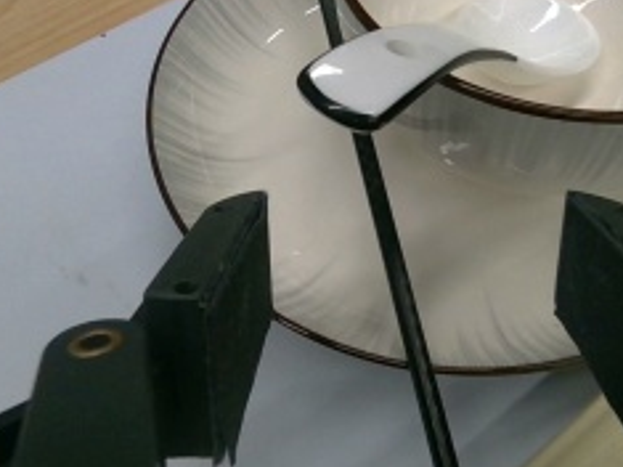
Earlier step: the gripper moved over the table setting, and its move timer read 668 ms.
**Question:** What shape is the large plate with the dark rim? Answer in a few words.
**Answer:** Round

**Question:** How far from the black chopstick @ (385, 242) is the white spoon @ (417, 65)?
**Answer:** 0.048 m

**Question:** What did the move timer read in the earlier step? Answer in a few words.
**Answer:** 668 ms

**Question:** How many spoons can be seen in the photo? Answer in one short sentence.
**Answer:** There is one spoon.

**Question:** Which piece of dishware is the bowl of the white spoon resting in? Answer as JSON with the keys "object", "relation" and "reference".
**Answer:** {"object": "white spoon", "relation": "in", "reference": "bowl with a dark rim"}

